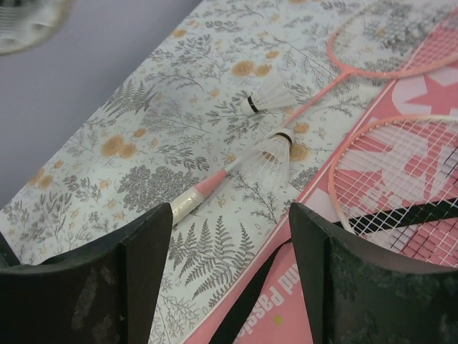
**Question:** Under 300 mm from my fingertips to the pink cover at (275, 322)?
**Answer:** yep

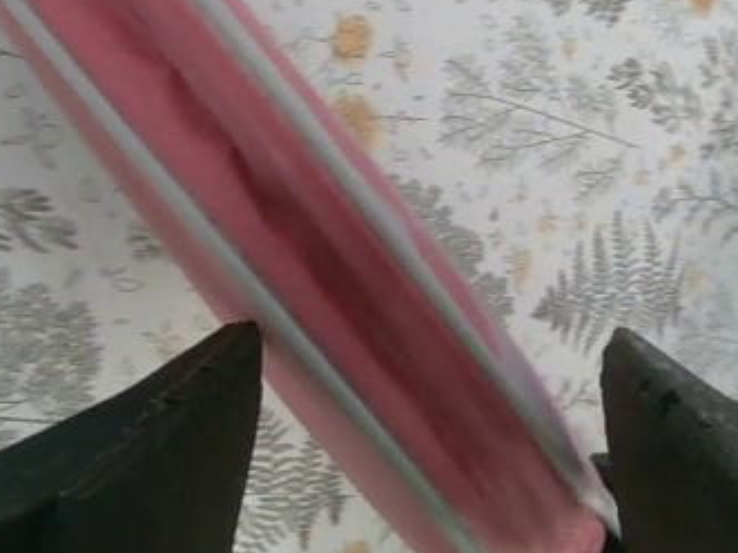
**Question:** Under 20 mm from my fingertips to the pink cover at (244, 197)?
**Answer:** nope

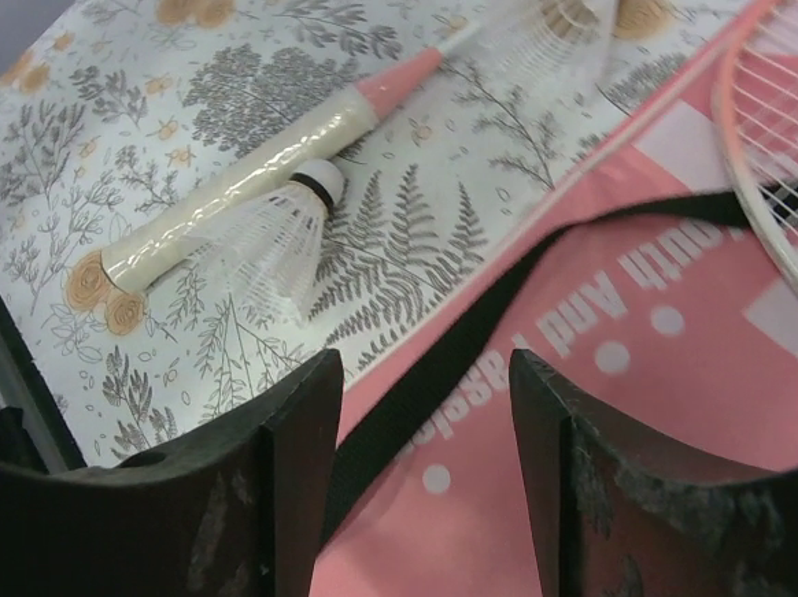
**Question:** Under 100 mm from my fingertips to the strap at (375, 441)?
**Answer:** yep

